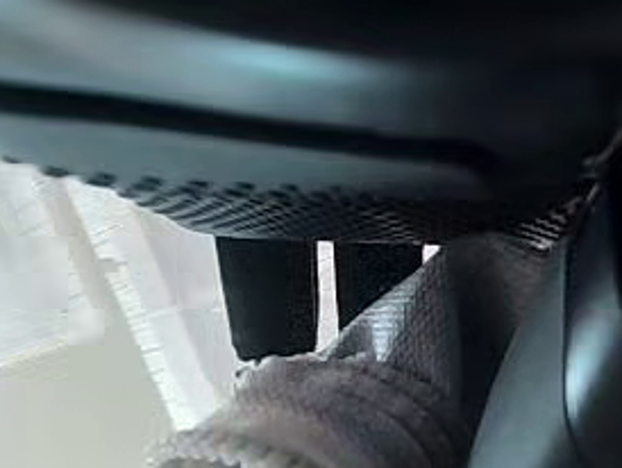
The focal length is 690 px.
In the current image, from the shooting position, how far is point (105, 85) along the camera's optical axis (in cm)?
7.2

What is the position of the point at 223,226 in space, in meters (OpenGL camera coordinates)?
(-0.011, 0.001, -0.095)

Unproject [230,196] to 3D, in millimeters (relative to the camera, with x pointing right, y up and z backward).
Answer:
(-9, 4, -86)

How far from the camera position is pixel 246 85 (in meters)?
0.068

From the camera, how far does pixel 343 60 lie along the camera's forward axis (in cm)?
6.4

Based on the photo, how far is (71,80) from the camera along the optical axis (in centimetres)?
7.3

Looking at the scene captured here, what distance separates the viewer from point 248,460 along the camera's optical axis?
0.275 ft

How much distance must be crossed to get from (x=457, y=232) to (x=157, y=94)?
37 mm

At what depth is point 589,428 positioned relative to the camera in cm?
5.5

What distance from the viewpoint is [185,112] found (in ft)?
0.236

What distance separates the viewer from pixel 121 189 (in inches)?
3.58

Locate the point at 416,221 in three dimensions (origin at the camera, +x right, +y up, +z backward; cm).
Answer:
(1.3, 0.2, -8.4)

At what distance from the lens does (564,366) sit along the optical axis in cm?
5.9

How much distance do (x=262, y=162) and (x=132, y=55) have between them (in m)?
0.014

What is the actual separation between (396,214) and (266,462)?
0.110 ft
